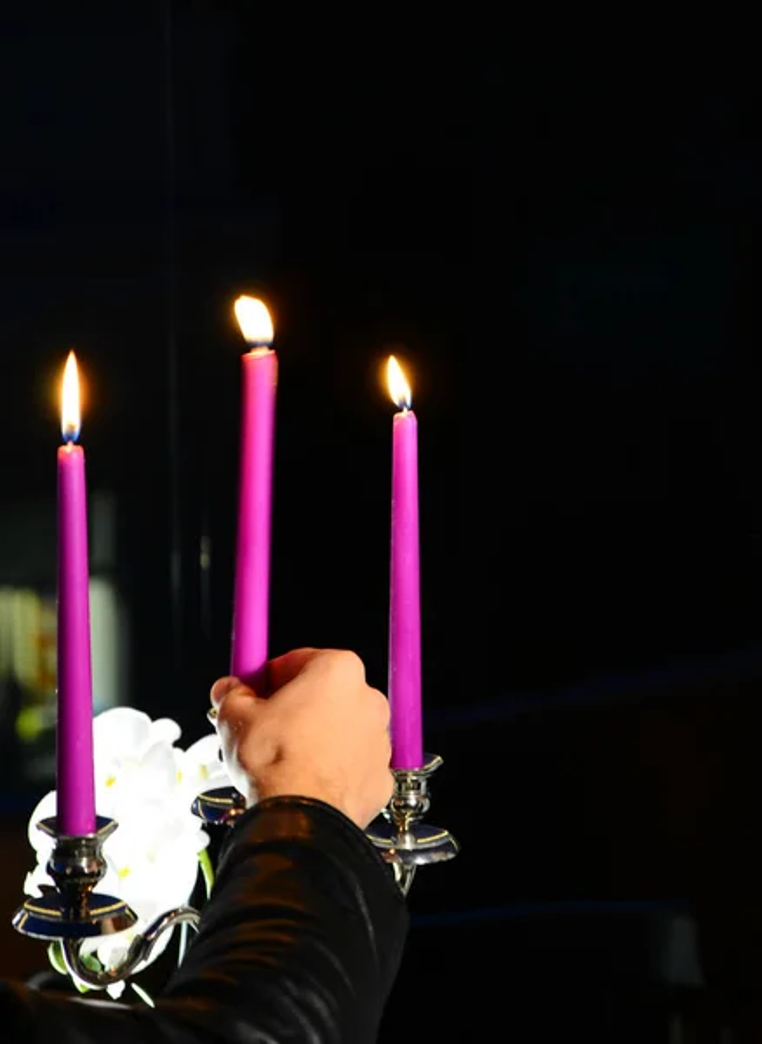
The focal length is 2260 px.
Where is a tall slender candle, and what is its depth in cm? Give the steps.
Position in the image: (73, 630)
Endpoints: (70, 352), (77, 832)
Apparent span = sqrt((77 - 70)**2 + (832 - 352)**2) = 480 px
True span ~ 27.5 cm
Depth = focal length * true span / apparent span = 2260 * 27.5 / 480 = 129.5 cm
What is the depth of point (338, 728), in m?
1.435
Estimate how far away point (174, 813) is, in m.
1.716
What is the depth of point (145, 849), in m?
1.714
